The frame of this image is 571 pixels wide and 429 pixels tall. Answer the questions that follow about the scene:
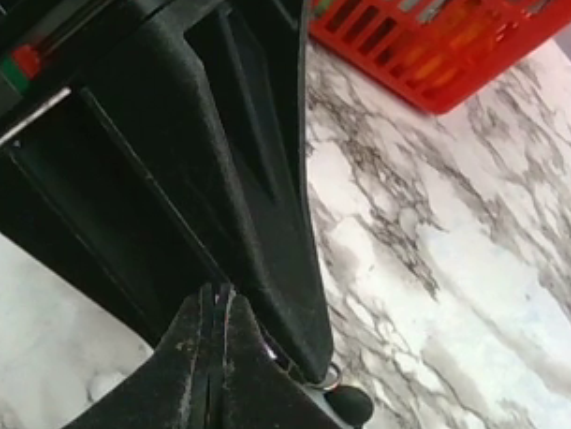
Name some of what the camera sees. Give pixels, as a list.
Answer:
- key (351, 407)

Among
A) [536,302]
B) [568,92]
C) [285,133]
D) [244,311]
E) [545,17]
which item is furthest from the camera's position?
[568,92]

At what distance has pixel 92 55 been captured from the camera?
0.439 feet

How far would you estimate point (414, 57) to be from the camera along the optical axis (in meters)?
0.52

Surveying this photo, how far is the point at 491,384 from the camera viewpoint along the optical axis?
458 millimetres

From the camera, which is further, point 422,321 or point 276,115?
point 422,321

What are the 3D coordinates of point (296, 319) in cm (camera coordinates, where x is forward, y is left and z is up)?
(16.0, -0.2, -2.3)

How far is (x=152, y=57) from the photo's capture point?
0.13 m

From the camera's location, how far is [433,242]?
0.50 metres

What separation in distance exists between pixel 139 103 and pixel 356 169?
1.216ft

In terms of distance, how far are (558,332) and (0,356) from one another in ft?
1.20

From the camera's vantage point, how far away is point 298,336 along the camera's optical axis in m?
0.16

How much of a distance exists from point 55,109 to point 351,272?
0.32m

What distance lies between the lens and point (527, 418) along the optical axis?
1.501ft

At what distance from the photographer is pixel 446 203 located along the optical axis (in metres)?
0.52

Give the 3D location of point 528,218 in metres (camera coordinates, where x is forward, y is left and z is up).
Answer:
(0.557, -0.181, -0.003)

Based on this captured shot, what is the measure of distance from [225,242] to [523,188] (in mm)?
469

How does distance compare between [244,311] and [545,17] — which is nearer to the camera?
[244,311]
